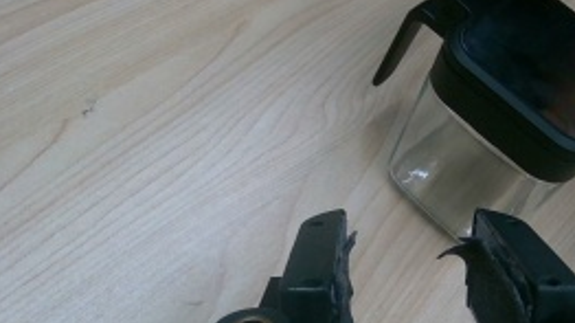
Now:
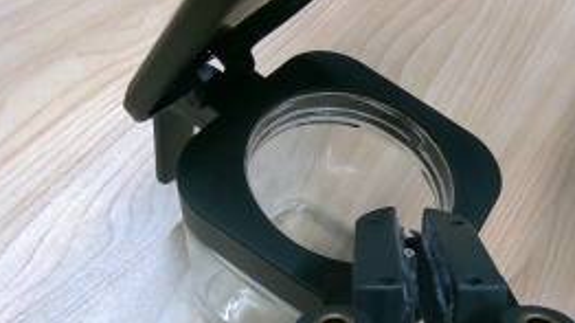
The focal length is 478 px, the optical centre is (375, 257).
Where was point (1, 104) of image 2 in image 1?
[249, 20]
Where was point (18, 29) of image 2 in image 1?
out of view
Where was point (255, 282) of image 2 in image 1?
[479, 130]
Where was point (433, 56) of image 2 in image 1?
hidden
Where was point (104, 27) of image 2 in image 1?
out of view
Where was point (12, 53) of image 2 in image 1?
out of view
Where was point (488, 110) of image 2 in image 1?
out of view
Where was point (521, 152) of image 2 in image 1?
out of view
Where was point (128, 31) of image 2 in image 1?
out of view
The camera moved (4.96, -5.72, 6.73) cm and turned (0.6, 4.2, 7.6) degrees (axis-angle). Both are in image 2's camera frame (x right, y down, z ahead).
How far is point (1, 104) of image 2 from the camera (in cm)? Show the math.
In image 1: (249, 20)
Lens distortion: small
Without the rotation = (249, 20) rotated by (-0.6, -4.2, -7.6) degrees = (181, 42)
Parallax in x = 181 - 1 = 180 px
Pixels from centre = 181 - 375 = -194 px
Depth = (focal length * move right - pixels from centre * move ahead) / parallax = (478 * 4.96 - (-194) * 6.73) / 180 = (2370.88 - (-1305.62)) / 180 = 3676.5 / 180 = 20.4 cm
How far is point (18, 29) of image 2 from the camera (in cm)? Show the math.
In image 1: out of view, so can't triangulate
Depth by eye ~ 22.4 cm
